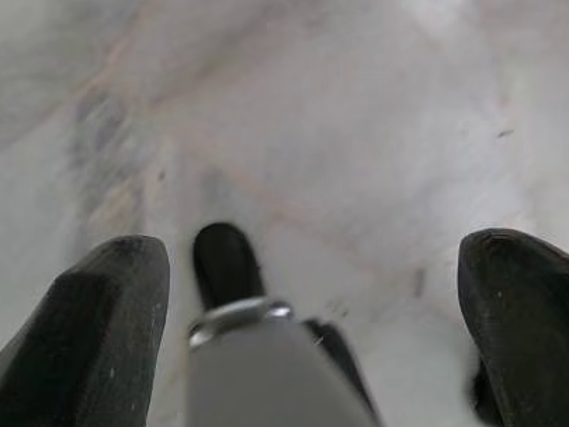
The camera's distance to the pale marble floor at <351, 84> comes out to 66.5 cm.
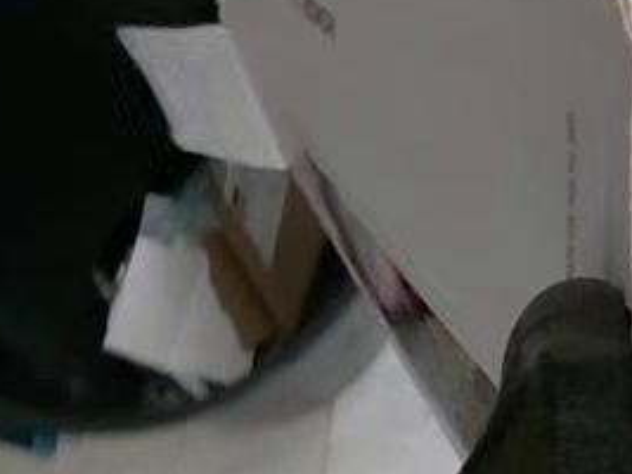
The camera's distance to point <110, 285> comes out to 74.9 cm.
